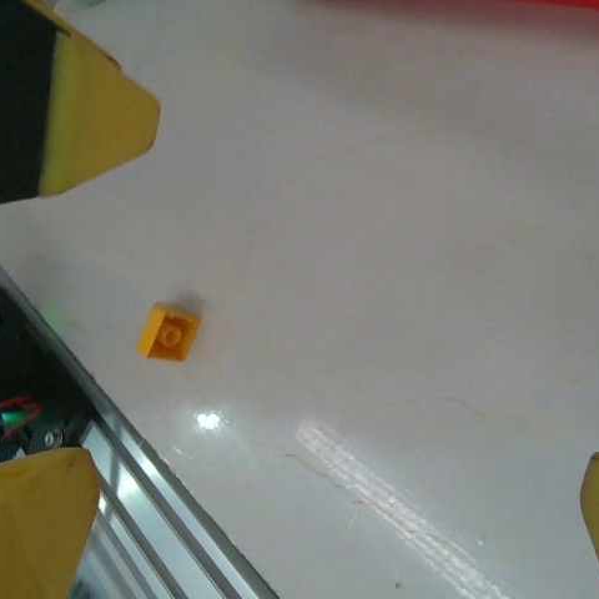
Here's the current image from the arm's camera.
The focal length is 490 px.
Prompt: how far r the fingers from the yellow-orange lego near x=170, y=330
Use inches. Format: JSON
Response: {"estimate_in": 9.7}

